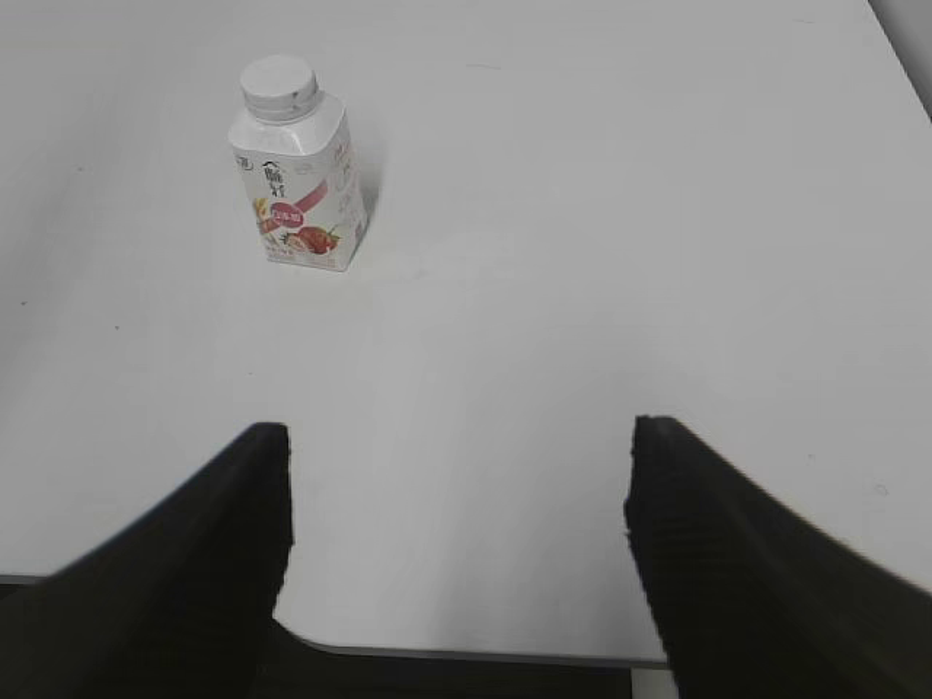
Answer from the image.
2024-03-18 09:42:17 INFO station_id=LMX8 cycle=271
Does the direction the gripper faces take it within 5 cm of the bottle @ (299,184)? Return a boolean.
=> false
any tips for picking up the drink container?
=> Grip it gently across opposite sides of the body and keep it upright, since it could be full and squeezing hard may crush it.
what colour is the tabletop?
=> The tabletop is white.
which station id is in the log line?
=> The station id is LMX8.
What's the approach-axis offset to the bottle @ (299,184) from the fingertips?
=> approximately 29.5 cm
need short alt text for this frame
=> A small drink carton with fruit artwork stands near the far left of a mostly empty table, with dark gripper fingers in the foreground.
